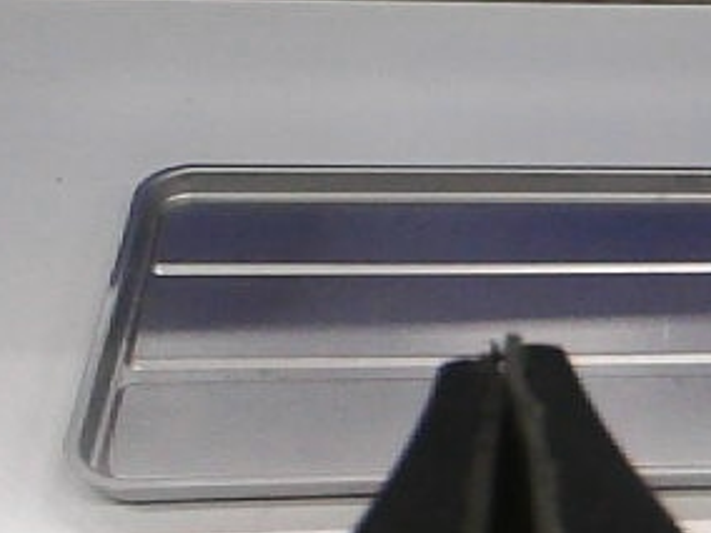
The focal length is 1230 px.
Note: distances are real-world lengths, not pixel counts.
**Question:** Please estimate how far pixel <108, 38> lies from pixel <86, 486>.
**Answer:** 252 millimetres.

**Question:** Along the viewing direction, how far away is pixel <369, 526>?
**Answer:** 87 millimetres.

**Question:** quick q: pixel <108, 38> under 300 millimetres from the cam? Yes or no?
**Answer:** No.

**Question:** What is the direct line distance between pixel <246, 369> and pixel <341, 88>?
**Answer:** 173 millimetres.

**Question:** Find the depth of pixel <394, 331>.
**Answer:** 388 millimetres.

